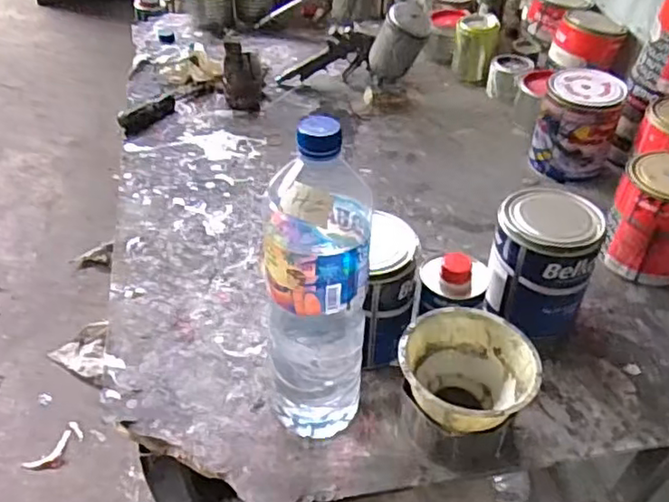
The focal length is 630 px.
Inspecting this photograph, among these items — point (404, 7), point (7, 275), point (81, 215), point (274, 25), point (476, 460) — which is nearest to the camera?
point (476, 460)

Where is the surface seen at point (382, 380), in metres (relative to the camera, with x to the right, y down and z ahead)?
(0.051, 0.138, 0.676)

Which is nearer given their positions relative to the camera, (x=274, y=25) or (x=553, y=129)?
(x=553, y=129)

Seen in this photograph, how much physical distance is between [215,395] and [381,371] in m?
0.178

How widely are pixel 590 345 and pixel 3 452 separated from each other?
1.522 meters

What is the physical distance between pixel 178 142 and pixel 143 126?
6.5 centimetres

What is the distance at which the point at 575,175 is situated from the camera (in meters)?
0.925

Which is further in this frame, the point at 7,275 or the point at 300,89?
the point at 7,275

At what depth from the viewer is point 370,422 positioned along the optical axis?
62.5cm

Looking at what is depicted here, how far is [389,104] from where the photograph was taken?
1.098 metres

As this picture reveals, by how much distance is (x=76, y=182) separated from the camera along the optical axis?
242.4cm

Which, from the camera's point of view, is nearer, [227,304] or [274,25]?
[227,304]

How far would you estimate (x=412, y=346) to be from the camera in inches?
24.15

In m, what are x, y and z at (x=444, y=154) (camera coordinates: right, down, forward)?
(0.176, -0.154, 1.006)

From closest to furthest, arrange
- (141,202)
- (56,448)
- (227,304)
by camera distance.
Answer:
(227,304)
(141,202)
(56,448)

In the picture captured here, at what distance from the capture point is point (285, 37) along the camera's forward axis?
4.383ft

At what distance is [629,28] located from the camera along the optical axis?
1079 mm

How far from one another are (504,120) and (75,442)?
1321 mm

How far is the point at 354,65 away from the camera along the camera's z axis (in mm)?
1146

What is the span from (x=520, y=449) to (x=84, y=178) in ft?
7.240

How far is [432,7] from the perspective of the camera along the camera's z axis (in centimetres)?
129.1

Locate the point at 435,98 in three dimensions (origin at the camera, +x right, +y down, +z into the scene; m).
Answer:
(0.185, -0.279, 1.149)

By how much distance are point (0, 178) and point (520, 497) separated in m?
2.190
